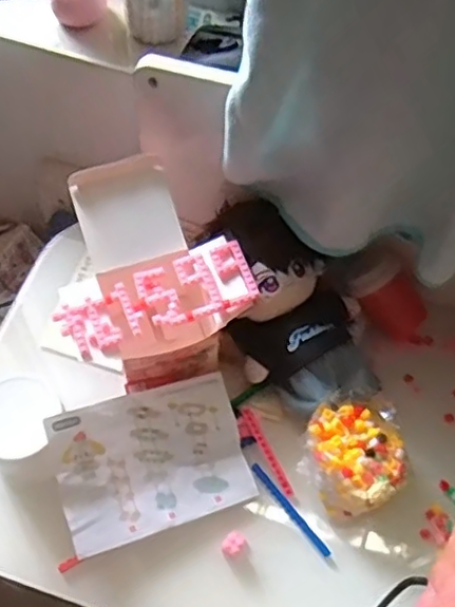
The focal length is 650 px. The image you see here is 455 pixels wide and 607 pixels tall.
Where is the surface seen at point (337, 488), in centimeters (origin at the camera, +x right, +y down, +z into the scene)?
(9.3, 15.7, 54.7)

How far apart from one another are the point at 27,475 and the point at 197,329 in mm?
223

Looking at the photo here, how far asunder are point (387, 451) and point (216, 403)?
0.509 feet

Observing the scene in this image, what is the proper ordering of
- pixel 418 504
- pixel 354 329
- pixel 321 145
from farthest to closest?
pixel 354 329 → pixel 418 504 → pixel 321 145

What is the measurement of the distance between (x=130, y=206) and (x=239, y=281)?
12.8cm

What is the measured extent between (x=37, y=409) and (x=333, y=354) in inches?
10.90

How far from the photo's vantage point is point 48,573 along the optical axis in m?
0.548

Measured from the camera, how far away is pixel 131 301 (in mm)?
574

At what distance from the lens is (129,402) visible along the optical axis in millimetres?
566

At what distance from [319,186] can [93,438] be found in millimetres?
288

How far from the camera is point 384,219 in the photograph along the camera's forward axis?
0.555 metres

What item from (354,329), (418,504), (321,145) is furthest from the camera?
(354,329)

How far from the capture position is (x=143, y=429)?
56.8cm

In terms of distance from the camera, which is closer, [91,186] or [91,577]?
[91,577]

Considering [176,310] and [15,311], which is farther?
[15,311]

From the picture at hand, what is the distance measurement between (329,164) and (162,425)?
10.43 inches

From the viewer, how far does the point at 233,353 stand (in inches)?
25.03

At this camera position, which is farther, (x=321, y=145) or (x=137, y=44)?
(x=137, y=44)

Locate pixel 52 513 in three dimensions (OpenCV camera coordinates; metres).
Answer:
(-0.149, 0.179, 0.539)

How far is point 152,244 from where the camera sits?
2.018 ft

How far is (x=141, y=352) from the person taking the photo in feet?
2.086

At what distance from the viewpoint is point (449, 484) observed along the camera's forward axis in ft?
1.968

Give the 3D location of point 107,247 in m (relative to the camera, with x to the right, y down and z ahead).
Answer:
(-0.112, -0.052, 0.606)
